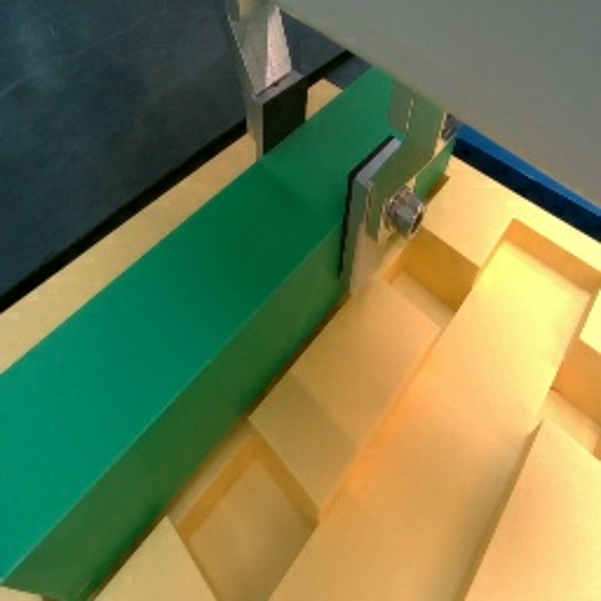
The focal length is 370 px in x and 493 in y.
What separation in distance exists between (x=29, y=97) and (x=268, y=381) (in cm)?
20.6

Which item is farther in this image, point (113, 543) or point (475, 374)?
point (475, 374)

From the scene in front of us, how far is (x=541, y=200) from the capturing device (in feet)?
0.695

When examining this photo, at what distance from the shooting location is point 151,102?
0.257m

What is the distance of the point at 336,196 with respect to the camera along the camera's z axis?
0.404ft

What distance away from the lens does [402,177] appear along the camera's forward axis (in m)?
0.105

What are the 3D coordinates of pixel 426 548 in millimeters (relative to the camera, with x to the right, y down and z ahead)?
(41, 57, 114)

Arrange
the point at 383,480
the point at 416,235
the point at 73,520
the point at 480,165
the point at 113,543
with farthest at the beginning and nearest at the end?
the point at 480,165
the point at 416,235
the point at 383,480
the point at 113,543
the point at 73,520

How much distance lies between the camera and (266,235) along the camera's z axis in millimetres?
114

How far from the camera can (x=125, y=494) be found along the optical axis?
0.092m

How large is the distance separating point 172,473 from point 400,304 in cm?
9.5

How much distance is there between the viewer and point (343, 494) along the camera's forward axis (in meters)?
0.121

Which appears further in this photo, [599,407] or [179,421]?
[599,407]

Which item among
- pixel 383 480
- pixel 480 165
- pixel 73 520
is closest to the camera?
pixel 73 520

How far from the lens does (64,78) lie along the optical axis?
0.747ft

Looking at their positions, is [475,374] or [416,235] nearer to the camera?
[475,374]

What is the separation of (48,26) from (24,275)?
115 millimetres

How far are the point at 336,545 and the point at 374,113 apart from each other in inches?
4.73

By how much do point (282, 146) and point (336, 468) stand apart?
0.086 m

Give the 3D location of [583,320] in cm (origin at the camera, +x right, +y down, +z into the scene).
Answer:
(11.7, 0.5, 14.7)

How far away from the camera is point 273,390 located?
129 mm

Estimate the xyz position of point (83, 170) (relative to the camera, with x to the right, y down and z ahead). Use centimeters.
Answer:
(-13.6, -6.4, 23.5)

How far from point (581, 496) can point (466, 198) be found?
10.6 centimetres
